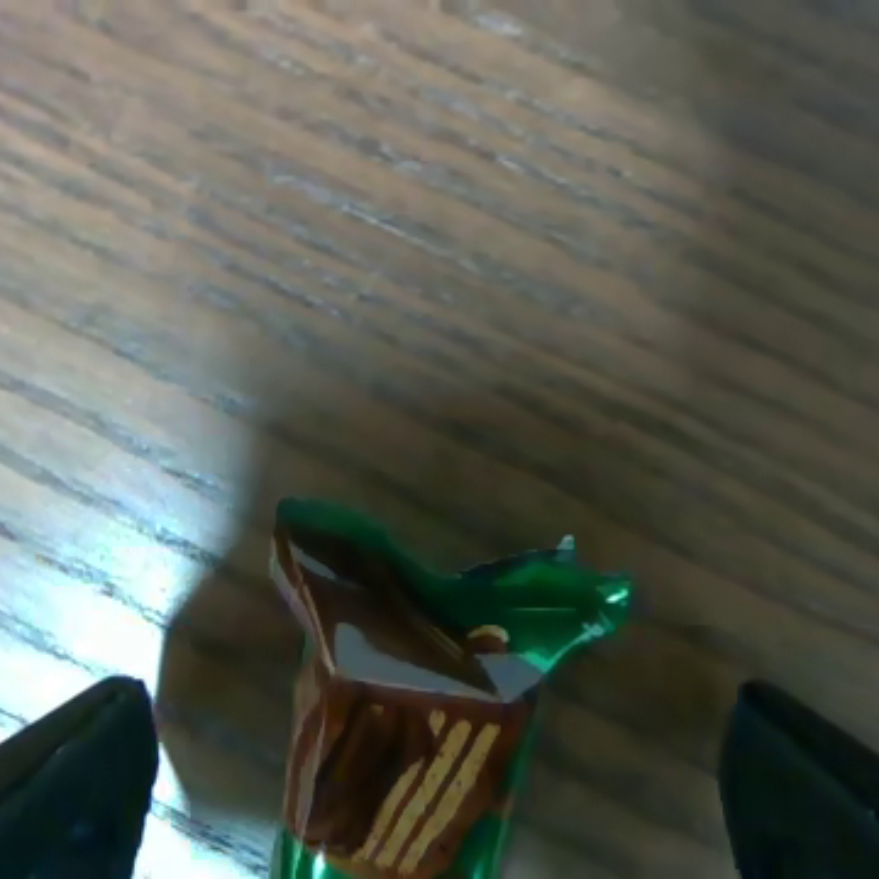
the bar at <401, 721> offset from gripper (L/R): left: 0.2 cm
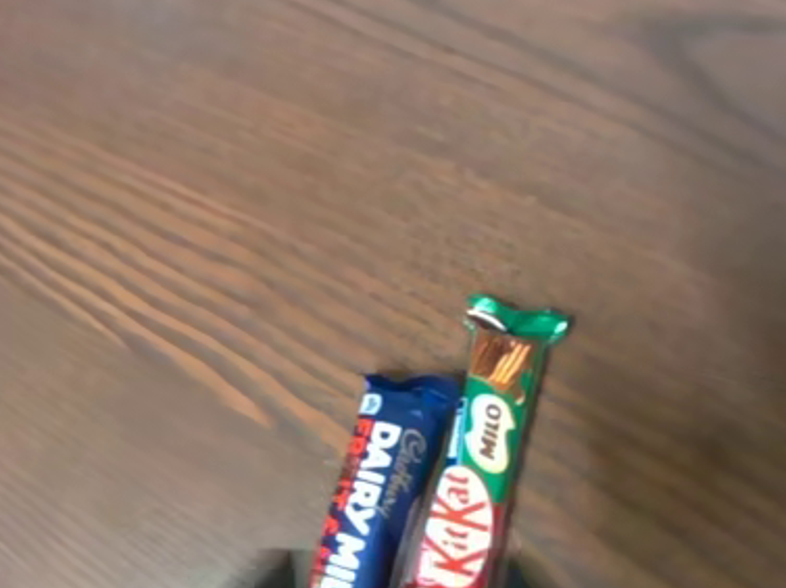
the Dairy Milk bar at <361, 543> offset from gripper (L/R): left: 1.0 cm
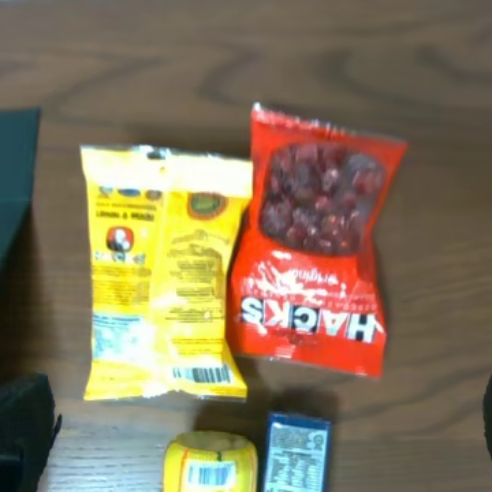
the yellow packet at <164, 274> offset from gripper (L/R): left: 6.3 cm
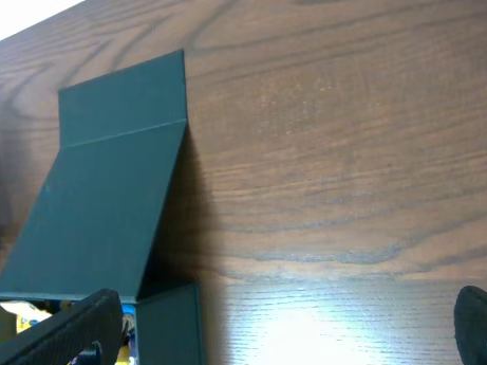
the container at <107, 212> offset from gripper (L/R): left: 17.6 cm
